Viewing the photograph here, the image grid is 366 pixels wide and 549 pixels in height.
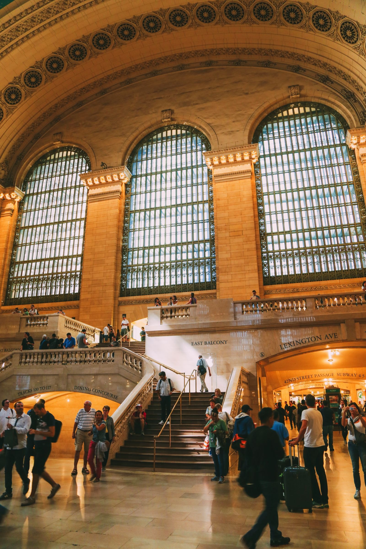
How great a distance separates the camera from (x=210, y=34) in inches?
998

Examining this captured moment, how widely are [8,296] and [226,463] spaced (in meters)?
21.0

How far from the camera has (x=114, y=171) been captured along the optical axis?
24797 mm

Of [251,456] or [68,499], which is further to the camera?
[68,499]

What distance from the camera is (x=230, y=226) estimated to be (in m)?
21.8

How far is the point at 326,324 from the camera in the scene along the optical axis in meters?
14.4

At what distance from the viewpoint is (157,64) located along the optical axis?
27.2 meters

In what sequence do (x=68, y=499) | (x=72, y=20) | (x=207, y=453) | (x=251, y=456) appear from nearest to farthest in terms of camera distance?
(x=251, y=456) < (x=68, y=499) < (x=207, y=453) < (x=72, y=20)

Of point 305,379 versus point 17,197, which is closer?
point 305,379

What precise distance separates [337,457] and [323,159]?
16328 mm

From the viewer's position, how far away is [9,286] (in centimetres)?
2544

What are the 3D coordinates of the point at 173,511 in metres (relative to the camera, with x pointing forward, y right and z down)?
(5.54, -0.13, 3.15)

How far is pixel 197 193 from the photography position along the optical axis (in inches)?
939

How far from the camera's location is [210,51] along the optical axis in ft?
85.9

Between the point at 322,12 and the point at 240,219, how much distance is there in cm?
1182

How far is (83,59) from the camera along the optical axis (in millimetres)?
26312

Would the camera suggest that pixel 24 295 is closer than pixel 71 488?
No

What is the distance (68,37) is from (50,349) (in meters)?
19.6

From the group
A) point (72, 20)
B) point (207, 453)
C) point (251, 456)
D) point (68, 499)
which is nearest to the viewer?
point (251, 456)

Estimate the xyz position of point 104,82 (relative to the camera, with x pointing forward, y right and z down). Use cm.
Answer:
(2780, -525, -1283)

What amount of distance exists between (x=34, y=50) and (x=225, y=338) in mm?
21265

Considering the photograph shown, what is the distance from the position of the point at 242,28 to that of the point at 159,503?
1025 inches

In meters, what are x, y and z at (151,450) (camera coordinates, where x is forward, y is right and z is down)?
(9.85, -0.75, 4.17)
